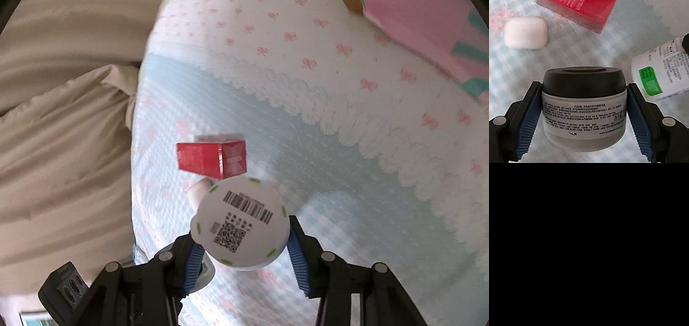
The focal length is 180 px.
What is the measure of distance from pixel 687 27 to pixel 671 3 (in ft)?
0.149

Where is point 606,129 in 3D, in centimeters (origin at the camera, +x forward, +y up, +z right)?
(9.9, -2.7, 0.9)

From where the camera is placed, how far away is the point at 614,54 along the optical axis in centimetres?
23.4

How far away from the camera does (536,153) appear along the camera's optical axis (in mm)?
220

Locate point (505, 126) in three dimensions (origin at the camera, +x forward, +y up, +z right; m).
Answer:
(0.076, -0.022, -0.038)

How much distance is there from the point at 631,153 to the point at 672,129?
174mm

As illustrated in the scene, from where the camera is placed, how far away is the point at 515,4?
226 mm

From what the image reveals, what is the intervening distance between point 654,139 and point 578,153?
0.562ft

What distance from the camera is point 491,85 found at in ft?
0.716

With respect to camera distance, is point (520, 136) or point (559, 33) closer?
point (520, 136)

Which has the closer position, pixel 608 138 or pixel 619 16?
pixel 608 138

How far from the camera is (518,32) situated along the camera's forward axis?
0.223 meters

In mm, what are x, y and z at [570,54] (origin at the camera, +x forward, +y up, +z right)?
(230, 34, -23)

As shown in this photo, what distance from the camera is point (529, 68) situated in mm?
224

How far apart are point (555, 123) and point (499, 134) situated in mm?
37

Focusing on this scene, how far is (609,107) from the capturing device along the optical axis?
0.319ft

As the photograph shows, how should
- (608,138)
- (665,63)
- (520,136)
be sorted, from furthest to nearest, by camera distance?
(665,63) → (608,138) → (520,136)

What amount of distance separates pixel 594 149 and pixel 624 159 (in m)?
0.150

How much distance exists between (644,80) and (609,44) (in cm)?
8.9

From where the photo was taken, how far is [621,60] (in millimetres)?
234

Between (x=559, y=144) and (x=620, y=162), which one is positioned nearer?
(x=559, y=144)

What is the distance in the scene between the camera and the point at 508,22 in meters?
0.222

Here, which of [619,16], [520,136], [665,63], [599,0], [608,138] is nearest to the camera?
[520,136]
